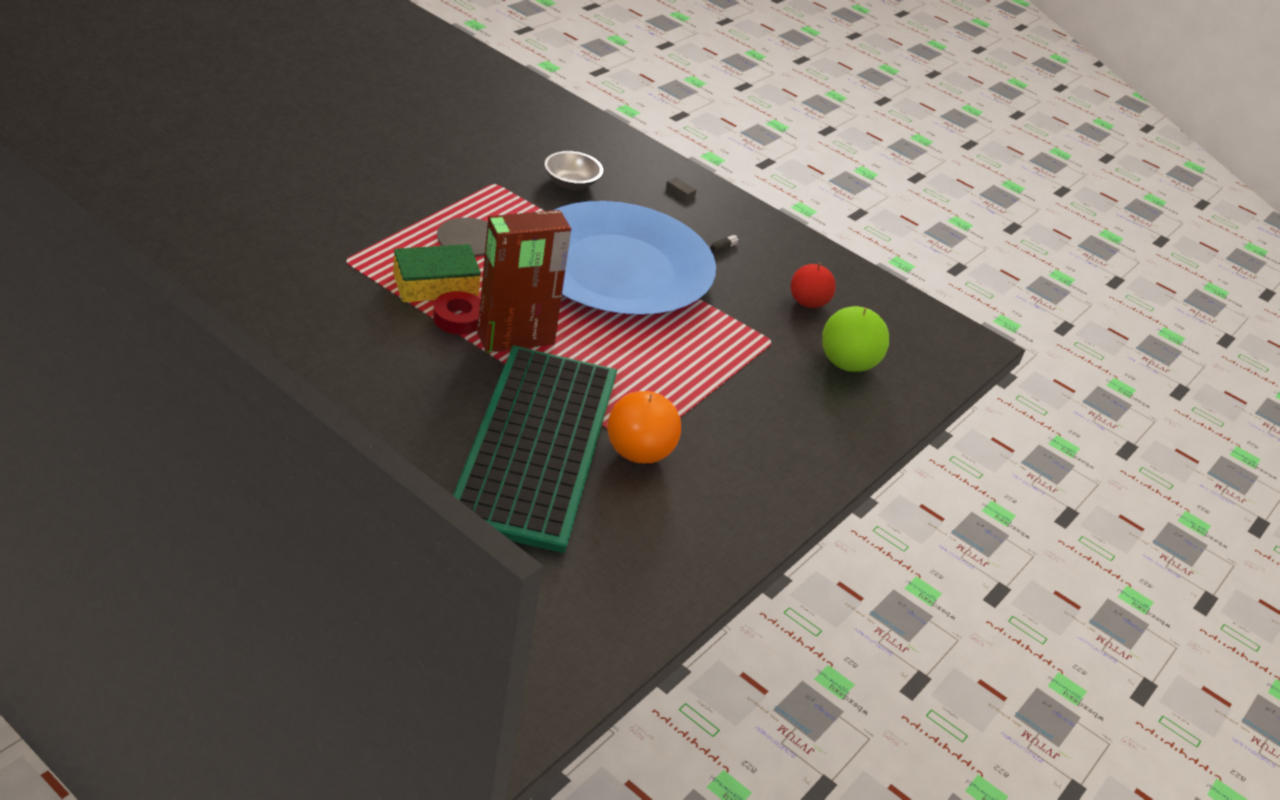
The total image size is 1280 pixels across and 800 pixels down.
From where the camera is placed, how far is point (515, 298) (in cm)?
155.9

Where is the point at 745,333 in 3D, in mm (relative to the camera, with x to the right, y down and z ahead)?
(136, -86, 1710)

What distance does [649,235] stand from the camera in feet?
6.01

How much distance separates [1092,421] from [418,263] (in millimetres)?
1921

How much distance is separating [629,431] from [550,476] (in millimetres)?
99

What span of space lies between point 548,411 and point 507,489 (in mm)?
137

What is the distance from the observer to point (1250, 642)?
8.467ft

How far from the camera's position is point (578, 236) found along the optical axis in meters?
1.81

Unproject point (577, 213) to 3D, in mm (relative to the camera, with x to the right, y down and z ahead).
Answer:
(-86, -257, 1829)

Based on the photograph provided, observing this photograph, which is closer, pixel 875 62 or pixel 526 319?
pixel 526 319

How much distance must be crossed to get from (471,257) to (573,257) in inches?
6.19

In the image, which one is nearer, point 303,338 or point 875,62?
point 303,338

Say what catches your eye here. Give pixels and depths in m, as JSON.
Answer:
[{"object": "bowl", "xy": [573, 170], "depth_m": 1.937}, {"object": "block", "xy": [681, 188], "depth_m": 1.935}]

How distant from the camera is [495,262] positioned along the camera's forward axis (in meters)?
1.51

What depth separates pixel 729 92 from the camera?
3.98 meters

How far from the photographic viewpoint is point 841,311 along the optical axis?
5.454 feet

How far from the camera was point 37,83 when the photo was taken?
1.90 m

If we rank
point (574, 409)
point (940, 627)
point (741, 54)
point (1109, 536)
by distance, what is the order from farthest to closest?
point (741, 54) > point (1109, 536) > point (940, 627) > point (574, 409)
